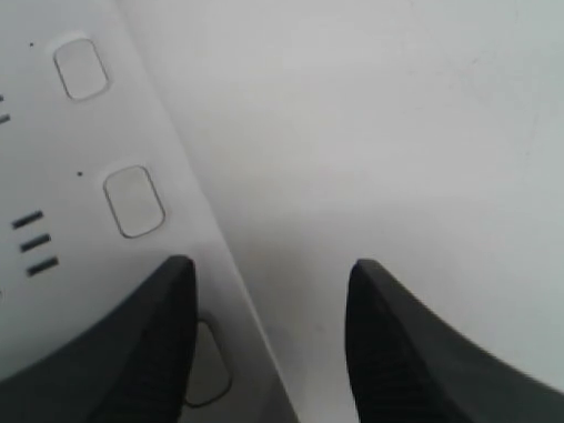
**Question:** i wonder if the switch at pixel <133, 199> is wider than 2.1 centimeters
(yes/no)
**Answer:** No.

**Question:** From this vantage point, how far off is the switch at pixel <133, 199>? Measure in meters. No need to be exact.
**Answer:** 0.13 meters.

